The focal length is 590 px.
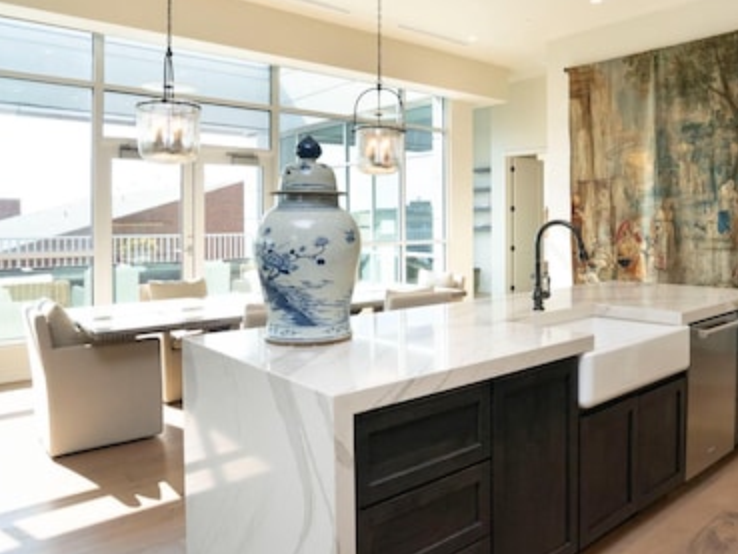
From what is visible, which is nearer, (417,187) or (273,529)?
(273,529)

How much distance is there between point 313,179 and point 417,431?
82cm

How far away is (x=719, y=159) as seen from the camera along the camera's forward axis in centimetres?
504

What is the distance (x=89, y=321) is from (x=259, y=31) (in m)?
3.38

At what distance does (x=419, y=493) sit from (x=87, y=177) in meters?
5.01

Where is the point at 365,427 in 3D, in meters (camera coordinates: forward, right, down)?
(1.52, 0.00, 0.36)

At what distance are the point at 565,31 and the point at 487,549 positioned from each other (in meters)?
6.03

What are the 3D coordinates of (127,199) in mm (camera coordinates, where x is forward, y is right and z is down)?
(5794, -2252, -762)

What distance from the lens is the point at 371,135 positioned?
15.7 ft

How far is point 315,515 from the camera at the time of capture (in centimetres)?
155

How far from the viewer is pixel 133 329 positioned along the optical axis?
11.8 ft

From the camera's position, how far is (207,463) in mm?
2077

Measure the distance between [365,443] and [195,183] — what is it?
508 cm

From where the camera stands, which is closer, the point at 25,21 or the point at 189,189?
the point at 25,21

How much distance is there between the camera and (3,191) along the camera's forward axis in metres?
5.28

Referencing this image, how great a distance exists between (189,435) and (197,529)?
13.2 inches

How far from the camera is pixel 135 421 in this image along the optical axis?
3833 mm

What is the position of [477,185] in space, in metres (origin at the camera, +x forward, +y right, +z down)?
(9.23, 1.75, -1.49)

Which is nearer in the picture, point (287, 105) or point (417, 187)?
point (287, 105)

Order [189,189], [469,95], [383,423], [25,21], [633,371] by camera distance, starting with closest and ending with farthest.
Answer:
[383,423] → [633,371] → [25,21] → [189,189] → [469,95]

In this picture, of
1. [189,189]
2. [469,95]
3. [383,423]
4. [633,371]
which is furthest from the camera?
[469,95]

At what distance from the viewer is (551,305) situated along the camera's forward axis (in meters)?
2.82

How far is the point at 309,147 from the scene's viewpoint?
191cm
